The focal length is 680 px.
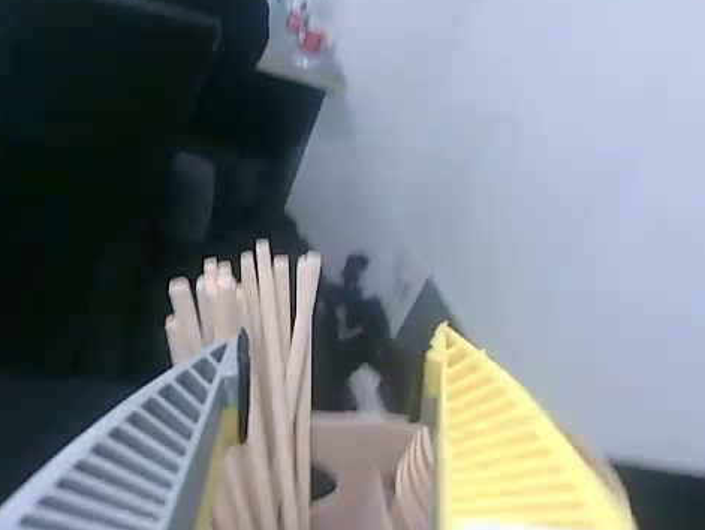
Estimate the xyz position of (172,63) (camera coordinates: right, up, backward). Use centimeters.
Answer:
(-14.7, 16.5, -54.5)

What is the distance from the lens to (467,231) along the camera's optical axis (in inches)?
44.24

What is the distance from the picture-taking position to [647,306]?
816 millimetres

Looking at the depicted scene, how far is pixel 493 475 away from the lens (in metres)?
0.090

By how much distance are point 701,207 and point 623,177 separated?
0.375 feet

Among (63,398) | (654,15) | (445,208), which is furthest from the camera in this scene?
(445,208)

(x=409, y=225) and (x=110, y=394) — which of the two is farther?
(x=409, y=225)

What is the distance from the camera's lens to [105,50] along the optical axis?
1.697 ft

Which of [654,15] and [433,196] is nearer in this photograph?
[654,15]

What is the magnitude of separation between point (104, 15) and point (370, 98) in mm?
969

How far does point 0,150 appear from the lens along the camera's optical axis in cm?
52.9

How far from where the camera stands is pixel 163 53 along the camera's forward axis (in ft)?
1.759

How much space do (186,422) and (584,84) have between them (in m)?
0.929

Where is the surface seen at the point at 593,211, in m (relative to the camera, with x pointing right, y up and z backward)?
(0.310, 0.069, -0.897)

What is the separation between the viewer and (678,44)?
800mm

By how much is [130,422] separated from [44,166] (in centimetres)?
51.8

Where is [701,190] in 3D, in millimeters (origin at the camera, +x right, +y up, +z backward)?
(381, 82, -768)

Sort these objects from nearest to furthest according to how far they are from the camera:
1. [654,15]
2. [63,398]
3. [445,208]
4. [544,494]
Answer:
[544,494], [63,398], [654,15], [445,208]

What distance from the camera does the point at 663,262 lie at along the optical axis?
802mm

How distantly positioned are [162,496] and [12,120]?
517 mm

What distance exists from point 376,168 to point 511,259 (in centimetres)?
45.6

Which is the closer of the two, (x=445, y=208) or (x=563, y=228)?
(x=563, y=228)

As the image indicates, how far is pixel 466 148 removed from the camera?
1143mm
